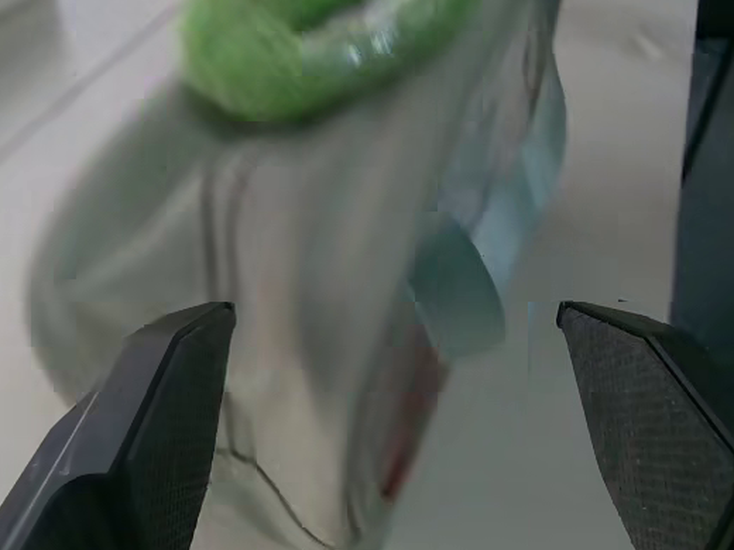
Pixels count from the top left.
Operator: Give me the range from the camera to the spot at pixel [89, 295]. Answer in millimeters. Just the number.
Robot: 113
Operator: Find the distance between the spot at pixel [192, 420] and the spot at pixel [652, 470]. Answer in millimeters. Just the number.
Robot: 62
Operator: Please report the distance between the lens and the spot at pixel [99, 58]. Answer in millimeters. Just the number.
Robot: 358
